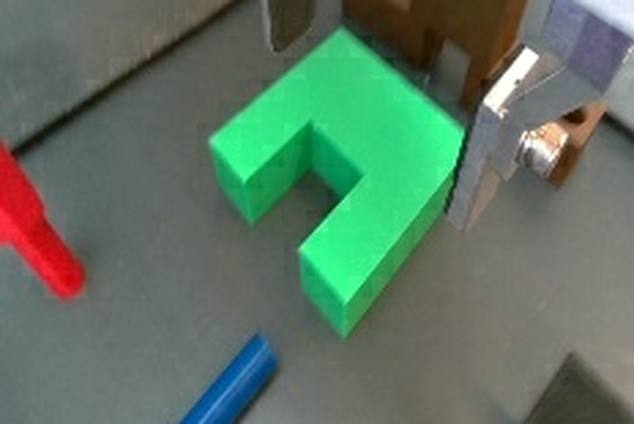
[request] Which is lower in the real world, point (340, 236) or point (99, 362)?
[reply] Point (99, 362)
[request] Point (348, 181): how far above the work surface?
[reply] 1.5 cm
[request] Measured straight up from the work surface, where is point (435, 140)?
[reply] 3.0 cm
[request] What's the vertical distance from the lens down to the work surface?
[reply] 19.8 cm
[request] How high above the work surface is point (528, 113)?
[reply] 12.4 cm
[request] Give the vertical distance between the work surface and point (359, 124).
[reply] 2.9 cm
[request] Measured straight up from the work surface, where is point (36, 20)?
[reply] 3.9 cm
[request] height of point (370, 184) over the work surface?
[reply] 2.9 cm
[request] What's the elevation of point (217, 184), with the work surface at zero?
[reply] 0.0 cm
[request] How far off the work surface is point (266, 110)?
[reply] 2.9 cm
